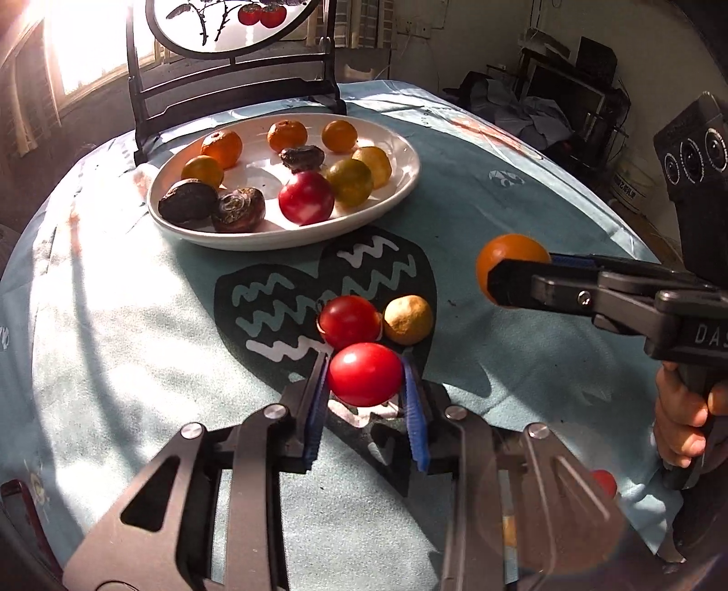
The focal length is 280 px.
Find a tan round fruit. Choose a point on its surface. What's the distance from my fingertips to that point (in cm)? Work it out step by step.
Where the fingertips would meet: pixel (363, 361), depth ≈ 13.1 cm
Tan round fruit: pixel (408, 319), depth ≈ 14.5 cm
Ahead = object depth - fingertip depth = 14.5 - 13.1 = 1.4 cm
Right of the fingertips ≈ 2.3 cm
Down from the fingertips ≈ -1.9 cm
Distance = sqrt(ahead^2 + right^2 + down^2) = sqrt(1.4^2 + 2.3^2 + (-1.9)^2) = 3.3 cm
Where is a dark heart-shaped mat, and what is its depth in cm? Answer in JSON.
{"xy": [282, 291], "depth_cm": 17.2}
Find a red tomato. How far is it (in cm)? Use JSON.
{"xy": [364, 379], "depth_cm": 10.5}
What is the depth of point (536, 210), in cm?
25.1
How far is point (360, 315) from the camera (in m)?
0.139
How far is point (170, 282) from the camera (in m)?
0.165
